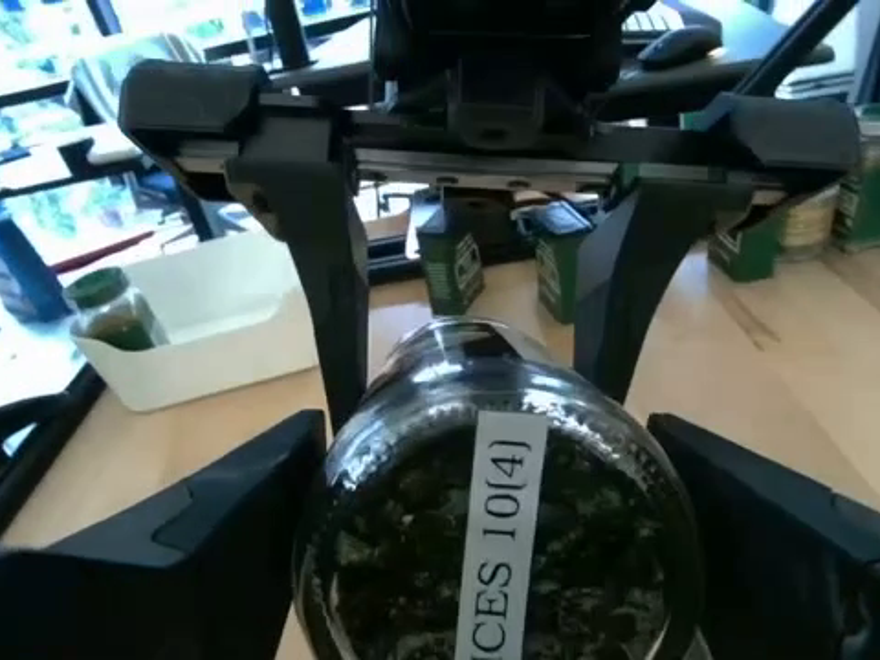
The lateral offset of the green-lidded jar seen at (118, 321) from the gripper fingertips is 24.8 cm left.
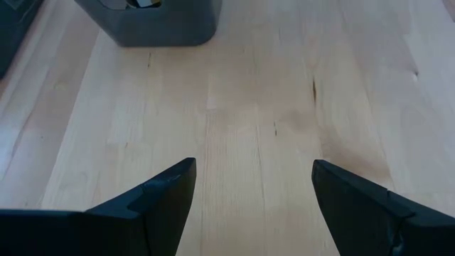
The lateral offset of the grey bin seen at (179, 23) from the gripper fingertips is 5.7 cm left.
